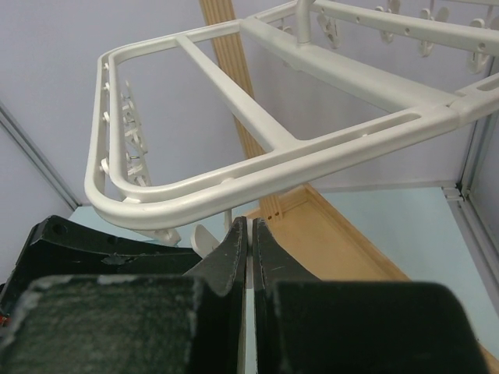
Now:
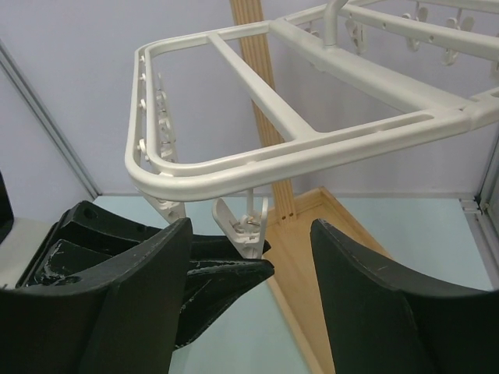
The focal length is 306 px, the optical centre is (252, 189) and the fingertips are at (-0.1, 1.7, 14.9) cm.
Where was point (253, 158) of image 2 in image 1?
[230, 175]
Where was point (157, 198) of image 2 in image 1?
[124, 227]
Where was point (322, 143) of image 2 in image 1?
[304, 153]
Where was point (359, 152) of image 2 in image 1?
[345, 159]
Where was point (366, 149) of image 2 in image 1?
[352, 155]
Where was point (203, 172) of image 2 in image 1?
[174, 195]
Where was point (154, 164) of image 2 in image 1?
[119, 188]
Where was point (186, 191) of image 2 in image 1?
[156, 219]
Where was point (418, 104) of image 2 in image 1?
[402, 102]
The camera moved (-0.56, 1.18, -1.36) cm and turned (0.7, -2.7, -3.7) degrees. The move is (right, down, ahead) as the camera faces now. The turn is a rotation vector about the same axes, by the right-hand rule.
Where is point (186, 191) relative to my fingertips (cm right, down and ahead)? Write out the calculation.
Same point in image 1: (156, 219)
Lens distortion: small
Corrected for the turn = (156, 219) rotated by (-0.7, 2.7, 3.7) degrees = (170, 217)
Disparity in y = 217 - 191 = 26 px
Pixels from centre = 217 - 189 = 28 px
Depth = (focal length * move down - pixels from centre * move ahead) / disparity = (306 * 1.18 - 28 * (-1.36)) / 26 = (361.08 - (-38.08)) / 26 = 399.16 / 26 = 15.4 cm
Right of the camera = (x - centre x) * depth / focal length = (186 - 252) * 15.4 / 306 = -3.3 cm
Down from the camera = (y - centre y) * depth / focal length = (191 - 189) * 15.4 / 306 = 0.1 cm
Offset = (right, down, depth) - fingertips = (-3.3, 0.1, 15.4) - (-0.1, 1.7, 14.9) = (-3.2, -1.6, 0.5) cm
Between the fingers? maybe
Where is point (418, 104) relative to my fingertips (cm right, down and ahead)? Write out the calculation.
Same point in image 1: (402, 102)
Lens distortion: small, but there's too little parallax to triangulate reliably
Estimated depth ≈ 19.7 cm
Right of the camera ≈ 10.8 cm
Down from the camera ≈ -5.6 cm
Offset = (right, down, depth) - fingertips = (10.8, -5.6, 19.7) - (-0.1, 1.7, 14.9) = (10.9, -7.3, 4.8) cm
Between the fingers? no
